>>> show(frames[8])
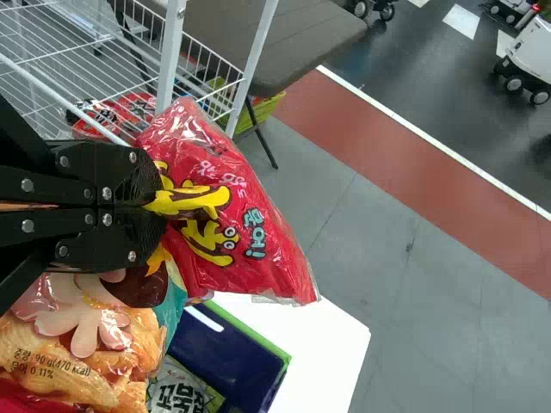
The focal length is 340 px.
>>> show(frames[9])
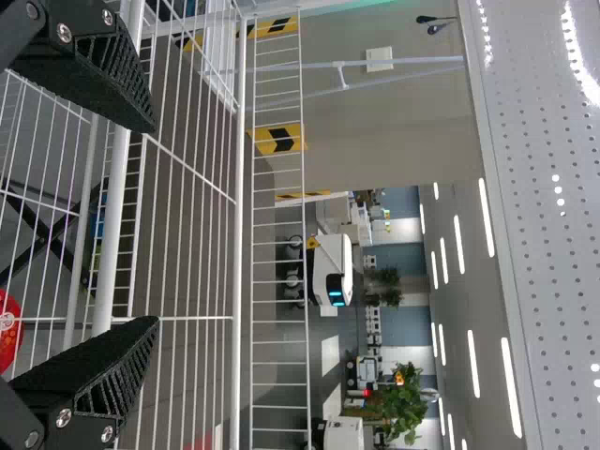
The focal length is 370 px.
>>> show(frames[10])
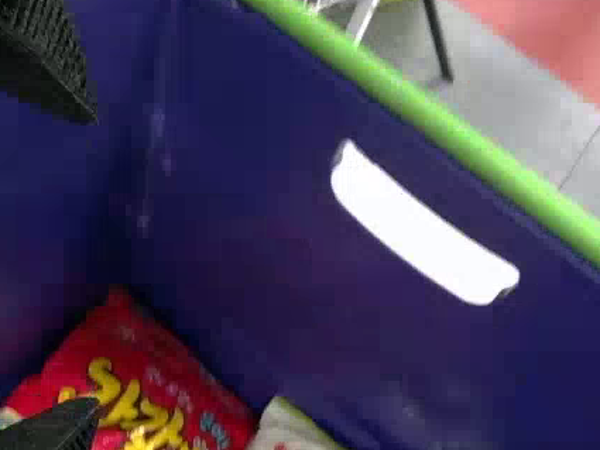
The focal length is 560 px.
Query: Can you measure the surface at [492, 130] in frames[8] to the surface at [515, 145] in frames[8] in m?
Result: 0.24 m.
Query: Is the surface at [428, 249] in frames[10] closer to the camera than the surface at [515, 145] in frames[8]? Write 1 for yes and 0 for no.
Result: 1
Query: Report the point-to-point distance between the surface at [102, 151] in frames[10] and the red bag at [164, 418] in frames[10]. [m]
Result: 0.19 m.
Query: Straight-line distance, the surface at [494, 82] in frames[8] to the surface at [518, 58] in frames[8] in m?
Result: 0.32 m.
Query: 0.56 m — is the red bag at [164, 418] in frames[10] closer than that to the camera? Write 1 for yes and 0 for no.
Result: 1
